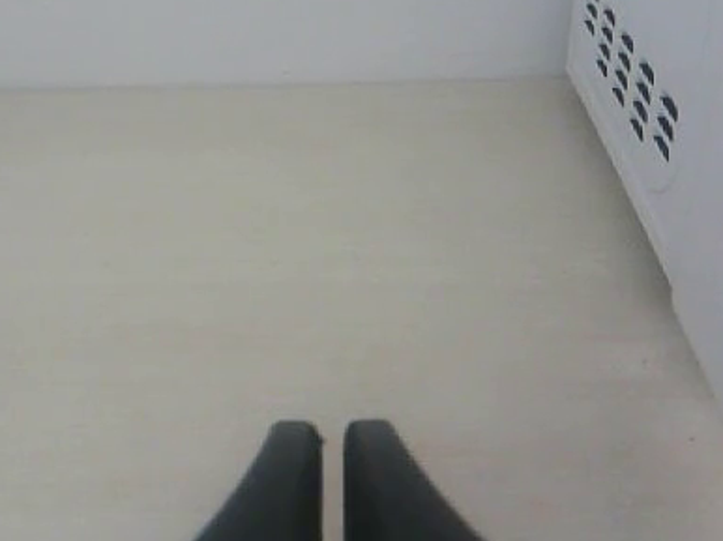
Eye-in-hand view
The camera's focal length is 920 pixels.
the spot at pixel (x=10, y=326) z distance from camera (inches): 16.8
measured depth of the spot at pixel (x=29, y=214) (inches): 20.0
the spot at pixel (x=544, y=268) depth (inches): 18.2
depth at the spot at pixel (x=499, y=405) (inches): 15.1
3D distance between the spot at pixel (x=29, y=214) and the spot at pixel (x=499, y=405) (inches): 11.2
distance camera to the spot at pixel (x=96, y=435) (inches): 14.5
the spot at pixel (x=519, y=51) z distance from camera (inches): 24.7
the spot at pixel (x=501, y=75) camera distance (inches): 25.2
